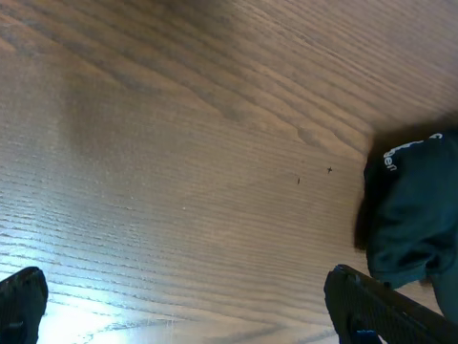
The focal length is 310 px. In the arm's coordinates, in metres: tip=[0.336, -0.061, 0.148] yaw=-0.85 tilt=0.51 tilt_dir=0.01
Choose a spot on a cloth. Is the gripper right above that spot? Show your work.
Cloth: pixel (427, 181)
Spot straight below the gripper: (116, 199)
Error right in the image ≈ 0.290 m
Error up in the image ≈ 0.013 m
Image right, in the arm's axes = (cos(yaw), sin(yaw)) = (cos(-0.85), sin(-0.85)) = (0.660, -0.751)
Image up, in the arm's axes = (-sin(yaw), cos(yaw)) = (0.751, 0.660)
Move = error right · image right + error up · image up = 0.290 · (0.660, -0.751) + 0.013 · (0.751, 0.660) = (0.201, -0.209) m
New position = tip + move = (0.336, -0.061) + (0.201, -0.209) = (0.537, -0.270) m
Distance to move = √(0.201² + (-0.209)²) = 0.290 m
Lined up (within 0.02 m)? 0.290 ≥ 0.02, so no
